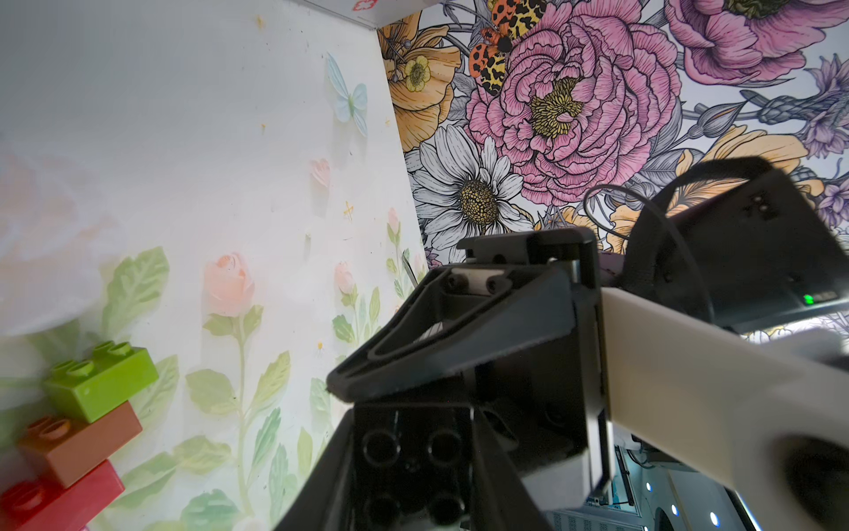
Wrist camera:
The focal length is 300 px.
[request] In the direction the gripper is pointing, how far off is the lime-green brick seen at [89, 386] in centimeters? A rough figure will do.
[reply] The lime-green brick seen at [89, 386] is 4 cm ahead.
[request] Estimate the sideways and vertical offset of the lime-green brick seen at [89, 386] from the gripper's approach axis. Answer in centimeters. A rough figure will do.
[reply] To line the gripper up with the lime-green brick seen at [89, 386] in its own frame, it should move 16 cm left and 3 cm down.
